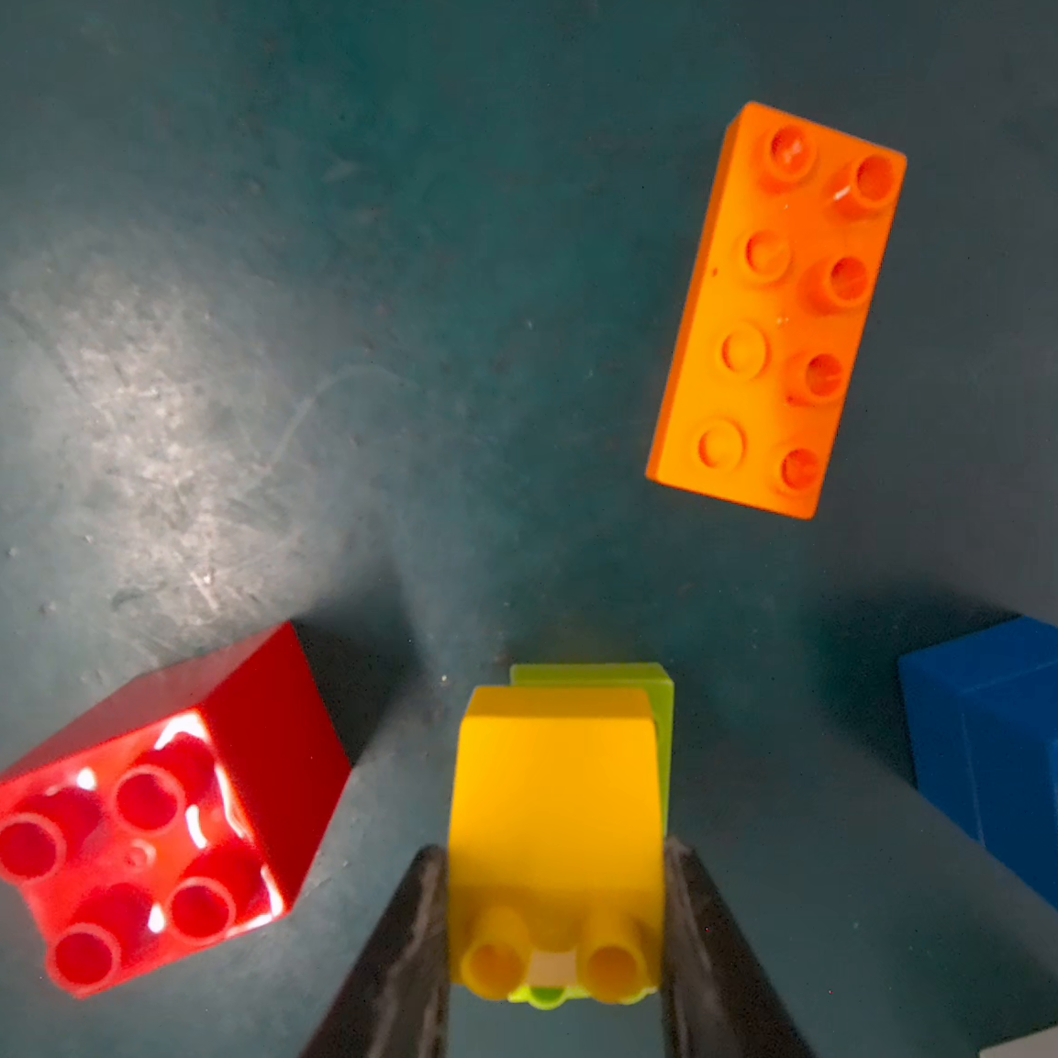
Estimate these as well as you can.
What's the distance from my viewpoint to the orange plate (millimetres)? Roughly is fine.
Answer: 109 millimeters
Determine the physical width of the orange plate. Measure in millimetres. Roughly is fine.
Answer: 33 millimeters
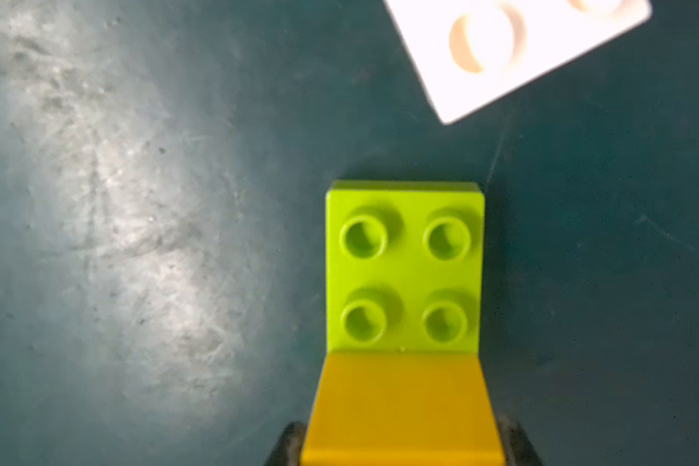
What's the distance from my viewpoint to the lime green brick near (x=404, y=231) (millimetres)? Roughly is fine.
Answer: 104 millimeters
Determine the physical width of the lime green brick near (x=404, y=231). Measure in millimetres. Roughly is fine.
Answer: 31 millimeters
